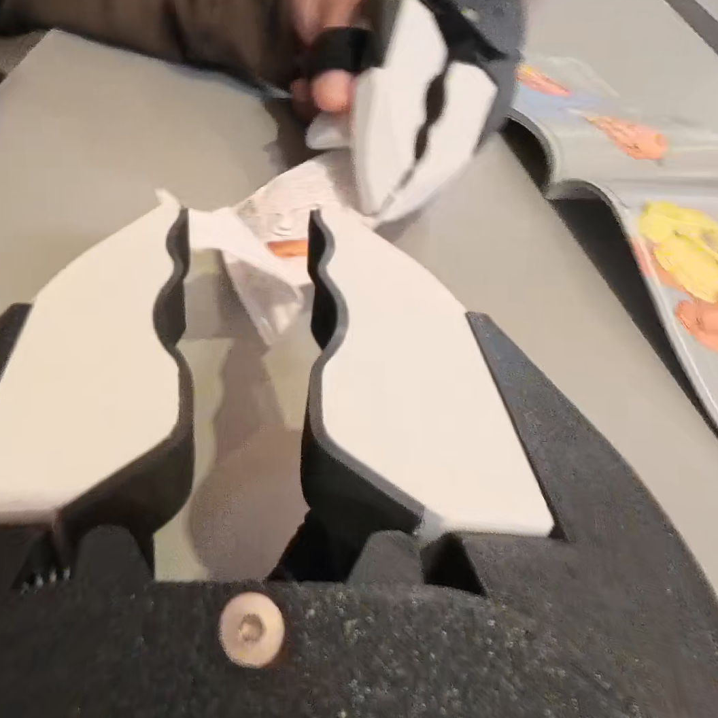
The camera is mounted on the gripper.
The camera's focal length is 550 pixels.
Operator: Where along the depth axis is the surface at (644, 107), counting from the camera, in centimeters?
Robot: Somewhere near 41.0cm.
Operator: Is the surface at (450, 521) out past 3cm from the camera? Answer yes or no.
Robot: Yes
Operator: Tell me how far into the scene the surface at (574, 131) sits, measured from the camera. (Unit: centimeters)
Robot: Roughly 34.4cm.
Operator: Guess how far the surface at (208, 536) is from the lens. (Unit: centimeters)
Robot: Estimated at 17.9cm.
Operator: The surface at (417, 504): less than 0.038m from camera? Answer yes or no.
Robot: No
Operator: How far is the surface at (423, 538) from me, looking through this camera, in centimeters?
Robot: Looks like 7.2cm.
